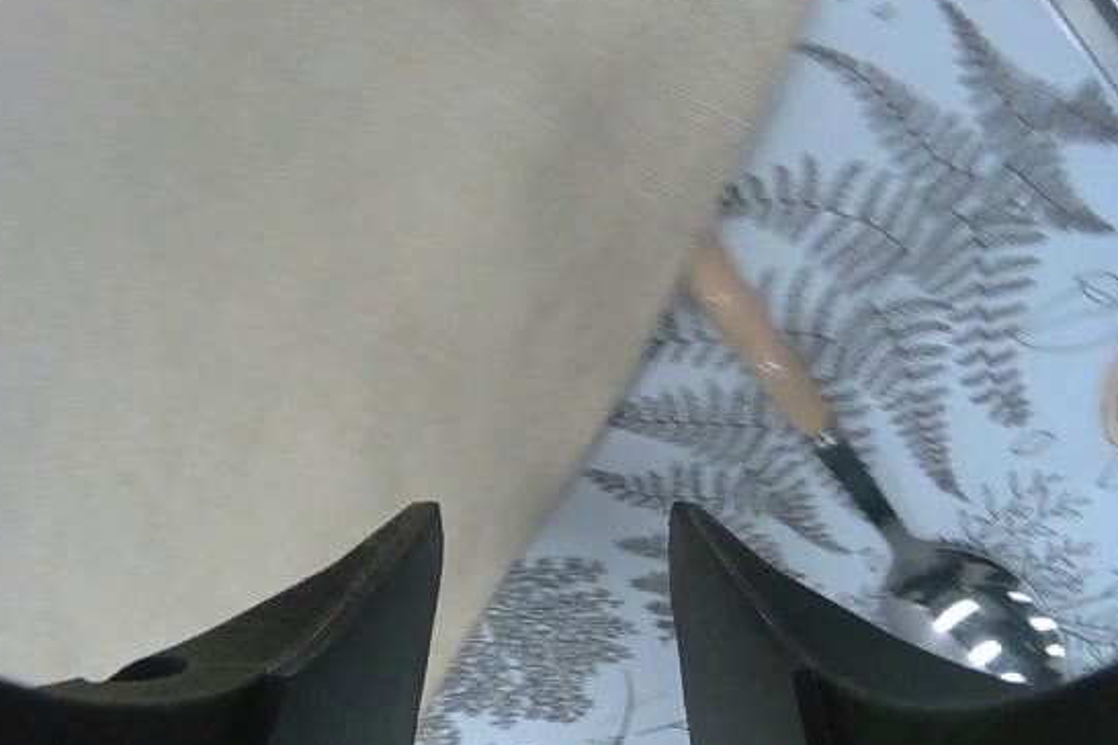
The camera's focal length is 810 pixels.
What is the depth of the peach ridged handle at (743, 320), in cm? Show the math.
Real size ~ 5.1 cm
Edges: (696, 255), (825, 430)
Size in the image = sqrt((825 - 696)**2 + (430 - 255)**2) = 217 px
Depth = focal length * real size / size in the image = 810 * 5.1 / 217 = 19.0 cm
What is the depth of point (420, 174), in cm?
17.1
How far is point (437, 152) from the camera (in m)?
0.169
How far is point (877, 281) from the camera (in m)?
0.176
